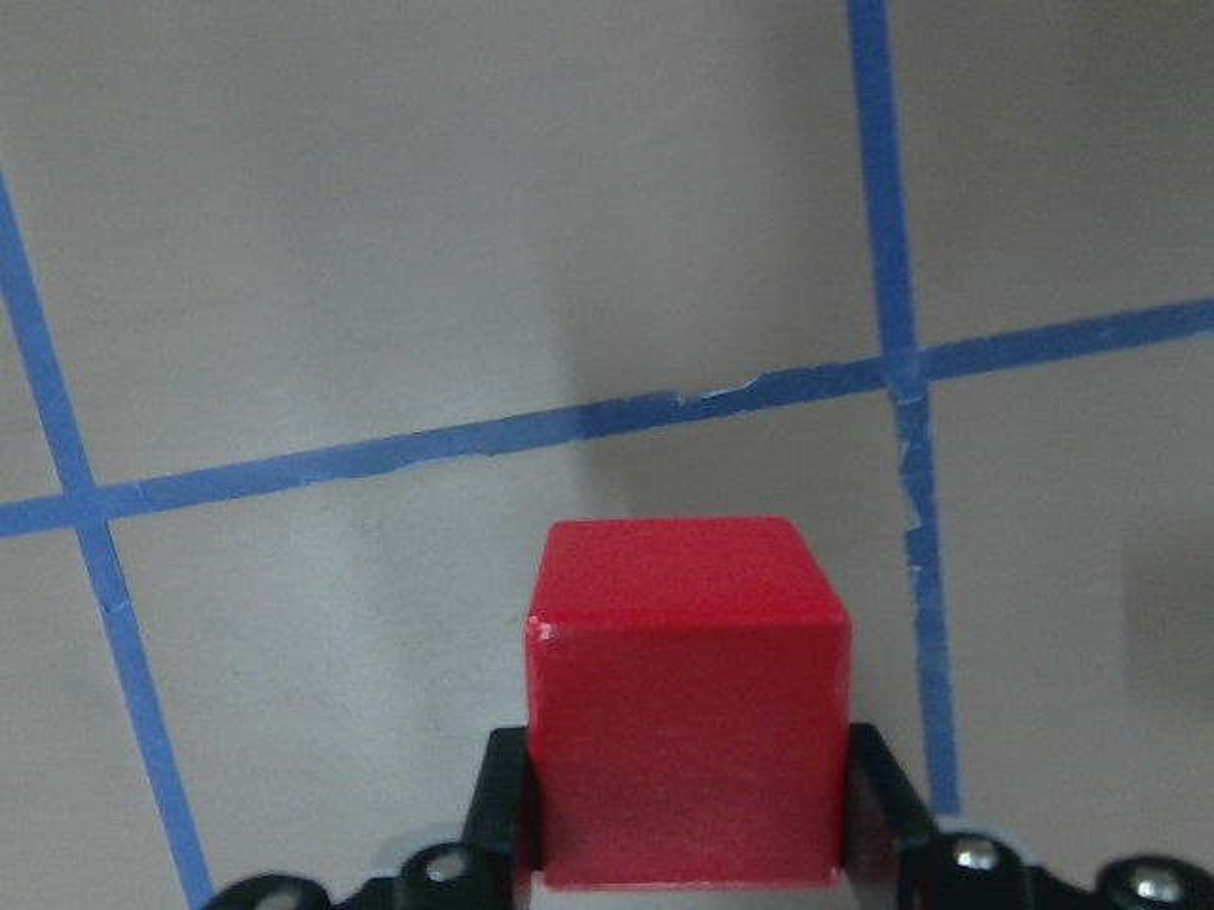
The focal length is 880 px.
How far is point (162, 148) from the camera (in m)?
0.240
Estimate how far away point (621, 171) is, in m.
0.239
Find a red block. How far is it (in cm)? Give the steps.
Position in the image: (689, 639)
Edges: (530, 703), (846, 703)
Apparent size = 846 − 530 = 316 px
True size ≈ 5.0 cm
Distance from the camera = focal length × true size / apparent size = 880 × 5.0 / 316 = 13.9 cm
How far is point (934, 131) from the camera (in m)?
0.234
